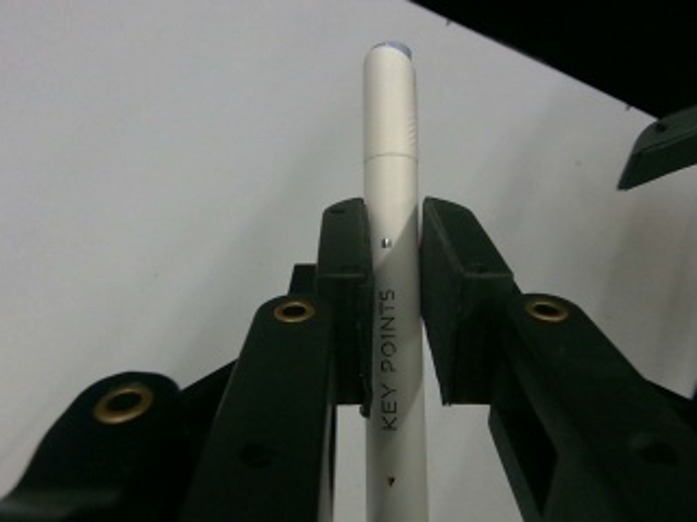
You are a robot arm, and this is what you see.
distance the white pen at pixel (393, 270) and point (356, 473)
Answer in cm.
12.8 centimeters
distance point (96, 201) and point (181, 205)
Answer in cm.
4.1 centimeters
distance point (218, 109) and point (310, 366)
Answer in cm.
23.8 centimeters
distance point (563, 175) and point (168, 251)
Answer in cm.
21.6 centimeters
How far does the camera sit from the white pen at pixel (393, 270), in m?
0.097 meters
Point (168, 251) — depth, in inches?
9.0 inches
